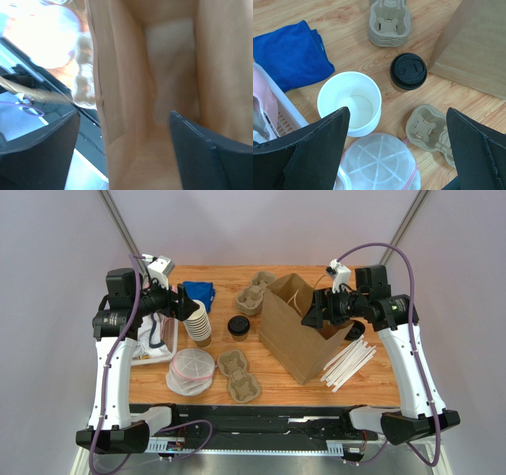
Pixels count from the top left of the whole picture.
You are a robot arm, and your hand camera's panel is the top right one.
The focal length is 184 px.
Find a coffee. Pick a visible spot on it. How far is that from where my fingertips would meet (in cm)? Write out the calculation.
Where the fingertips would meet: pixel (398, 113), depth ≈ 14.9 cm
Coffee: pixel (408, 71), depth ≈ 41.7 cm
Forward = object depth - fingertip depth = 41.7 - 14.9 = 26.8 cm
Right of the fingertips ≈ 2.3 cm
Down from the fingertips ≈ -6.1 cm
Straight-line distance = √(forward² + right² + down²) = √(26.8² + 2.3² + (-6.1)²) = 27.6 cm
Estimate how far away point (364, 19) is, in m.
0.549
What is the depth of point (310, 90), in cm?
47.2
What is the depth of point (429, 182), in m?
0.462
